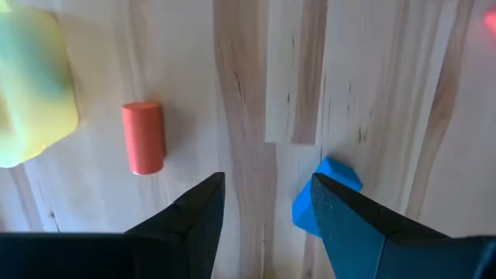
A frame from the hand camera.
Q: With y growing downward, would a filter keeping objects whose y is greater than the y of the blue block located at <331, 167> keep the red cylinder located at <142, 112>?
A: no
Q: From the camera's angle, does the blue block located at <331, 167> head right if it's pushed away from the red cylinder located at <142, 112>?
A: yes
Q: In an unmirrored copy of the camera image, which side of the red cylinder located at <142, 112> would the blue block located at <331, 167> appear on: right or left?
A: right
